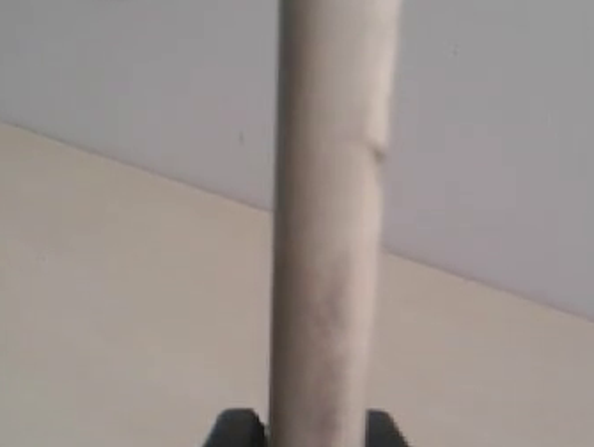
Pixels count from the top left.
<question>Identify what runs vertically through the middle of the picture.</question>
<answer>A pale cylindrical rod or pole</answer>
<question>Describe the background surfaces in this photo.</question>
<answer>Plain beige and grey surfaces</answer>
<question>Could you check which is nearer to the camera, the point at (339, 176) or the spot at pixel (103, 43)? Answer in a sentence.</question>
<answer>The point at (339, 176) is nearer.</answer>
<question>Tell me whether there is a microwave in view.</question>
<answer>No, there is no microwave in view.</answer>
